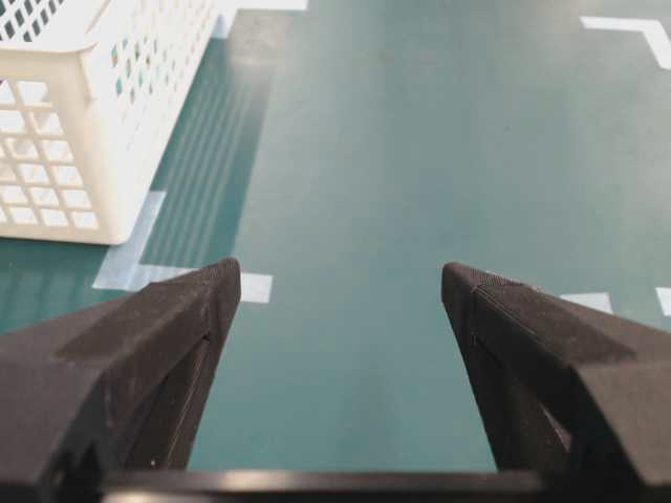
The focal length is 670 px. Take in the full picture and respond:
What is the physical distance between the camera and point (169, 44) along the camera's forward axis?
1.260 feet

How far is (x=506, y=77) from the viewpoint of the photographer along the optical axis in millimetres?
478

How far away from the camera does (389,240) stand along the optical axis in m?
0.362

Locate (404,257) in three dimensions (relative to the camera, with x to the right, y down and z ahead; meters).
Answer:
(0.043, 0.005, 0.354)

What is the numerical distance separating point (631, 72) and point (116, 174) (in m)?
0.379

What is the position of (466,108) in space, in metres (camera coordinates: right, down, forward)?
(0.096, -0.094, 0.450)

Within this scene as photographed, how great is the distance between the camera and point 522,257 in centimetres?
35.6

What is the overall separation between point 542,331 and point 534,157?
331mm

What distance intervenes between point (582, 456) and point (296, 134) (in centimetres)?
35.4

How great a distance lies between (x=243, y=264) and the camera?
34.6 cm

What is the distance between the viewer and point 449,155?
41.4cm

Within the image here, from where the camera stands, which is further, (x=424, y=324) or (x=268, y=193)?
(x=268, y=193)

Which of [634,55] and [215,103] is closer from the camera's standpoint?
[215,103]

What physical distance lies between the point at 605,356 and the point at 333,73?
0.406 meters

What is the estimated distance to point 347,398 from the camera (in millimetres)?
294

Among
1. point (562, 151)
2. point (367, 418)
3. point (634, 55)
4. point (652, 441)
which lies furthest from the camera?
point (634, 55)

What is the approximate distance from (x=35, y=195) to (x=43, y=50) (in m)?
0.096

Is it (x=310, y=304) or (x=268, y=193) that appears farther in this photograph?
(x=268, y=193)

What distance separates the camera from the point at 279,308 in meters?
0.328

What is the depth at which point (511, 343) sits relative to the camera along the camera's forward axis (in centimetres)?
11.5

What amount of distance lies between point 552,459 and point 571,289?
238mm

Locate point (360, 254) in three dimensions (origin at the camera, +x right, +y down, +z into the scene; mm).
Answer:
(19, 4, 355)

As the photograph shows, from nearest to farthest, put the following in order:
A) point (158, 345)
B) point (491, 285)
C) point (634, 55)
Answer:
1. point (158, 345)
2. point (491, 285)
3. point (634, 55)
